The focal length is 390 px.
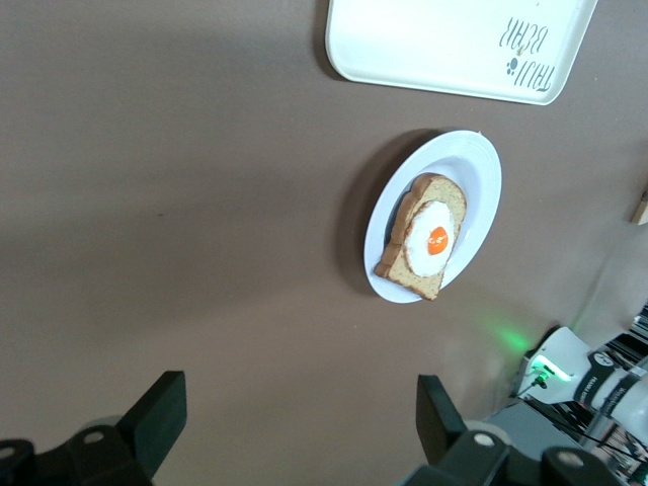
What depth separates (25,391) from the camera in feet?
1.056

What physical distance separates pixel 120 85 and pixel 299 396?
0.418m

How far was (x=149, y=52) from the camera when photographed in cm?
26.5

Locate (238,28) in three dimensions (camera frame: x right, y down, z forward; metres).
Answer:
(-0.066, -0.162, 0.289)

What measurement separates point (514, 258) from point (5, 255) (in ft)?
2.276

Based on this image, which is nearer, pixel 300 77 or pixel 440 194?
pixel 300 77

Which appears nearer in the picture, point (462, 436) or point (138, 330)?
point (462, 436)

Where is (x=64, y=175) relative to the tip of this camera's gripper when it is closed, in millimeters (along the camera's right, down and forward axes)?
(-172, -112, 106)

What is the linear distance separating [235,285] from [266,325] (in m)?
0.072

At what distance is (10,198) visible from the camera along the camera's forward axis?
26.0 cm

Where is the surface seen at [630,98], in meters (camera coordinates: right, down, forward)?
(0.512, -0.251, 0.658)

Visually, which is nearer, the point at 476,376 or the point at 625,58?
the point at 625,58

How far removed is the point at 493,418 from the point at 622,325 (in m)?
0.676

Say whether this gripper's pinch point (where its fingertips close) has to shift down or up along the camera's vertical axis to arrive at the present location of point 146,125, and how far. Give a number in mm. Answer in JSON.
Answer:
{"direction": "up", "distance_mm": 151}

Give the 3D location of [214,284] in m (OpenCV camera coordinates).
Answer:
(-0.108, 0.035, 0.375)

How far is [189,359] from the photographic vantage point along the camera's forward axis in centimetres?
39.9

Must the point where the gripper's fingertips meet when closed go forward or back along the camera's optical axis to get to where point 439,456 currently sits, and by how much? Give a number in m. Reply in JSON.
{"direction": "back", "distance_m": 0.046}

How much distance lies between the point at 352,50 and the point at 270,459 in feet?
1.737

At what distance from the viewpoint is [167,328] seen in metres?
0.369

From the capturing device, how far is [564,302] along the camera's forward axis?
0.923m

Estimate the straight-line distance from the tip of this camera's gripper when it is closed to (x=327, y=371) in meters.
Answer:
0.387

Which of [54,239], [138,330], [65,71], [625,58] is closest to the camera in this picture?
[65,71]

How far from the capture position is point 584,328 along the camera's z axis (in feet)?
3.633

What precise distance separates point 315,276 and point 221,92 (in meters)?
0.219

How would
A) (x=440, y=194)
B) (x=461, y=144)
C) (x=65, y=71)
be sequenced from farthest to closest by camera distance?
1. (x=440, y=194)
2. (x=461, y=144)
3. (x=65, y=71)

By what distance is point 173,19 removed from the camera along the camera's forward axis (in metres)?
0.265

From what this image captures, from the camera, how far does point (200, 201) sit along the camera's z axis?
0.332m
